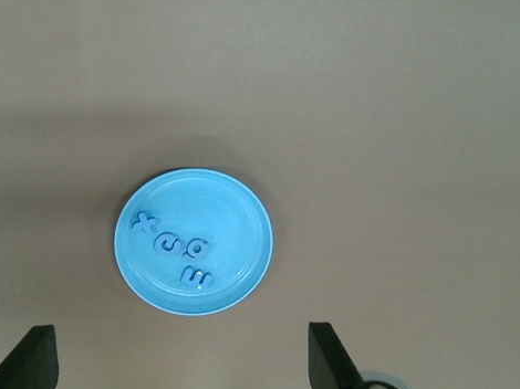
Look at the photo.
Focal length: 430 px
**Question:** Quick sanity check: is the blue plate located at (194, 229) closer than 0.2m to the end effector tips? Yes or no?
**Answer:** no

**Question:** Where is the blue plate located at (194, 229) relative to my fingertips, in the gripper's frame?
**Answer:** 0.006m to the left, 0.054m down, 0.383m forward

